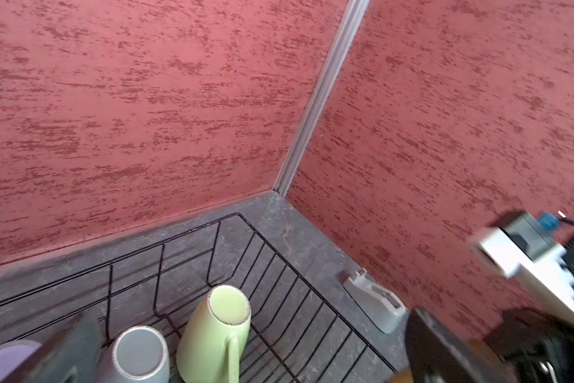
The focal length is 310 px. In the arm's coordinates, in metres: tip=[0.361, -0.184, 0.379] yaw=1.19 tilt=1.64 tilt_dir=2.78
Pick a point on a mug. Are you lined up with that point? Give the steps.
Mug: pixel (215, 333)
Spot straight below the gripper: below the image
Error right in the image ~ 0.039 m
Error up in the image ~ 0.191 m
Image right, in the arm's axes = (cos(yaw), sin(yaw)) = (cos(1.19), sin(1.19)) = (0.372, 0.928)
Image up, in the arm's axes = (-sin(yaw), cos(yaw)) = (-0.928, 0.372)
Move = error right * image right + error up * image up = 0.039 * (0.372, 0.928) + 0.191 * (-0.928, 0.372) = (-0.163, 0.107) m
Target = tip + move = (0.361, -0.184) + (-0.163, 0.107) = (0.198, -0.077) m
Distance to move = sqrt((-0.163)**2 + 0.107**2) = 0.195 m
Lined up (within 0.02 m)? 0.195 >= 0.02, so no
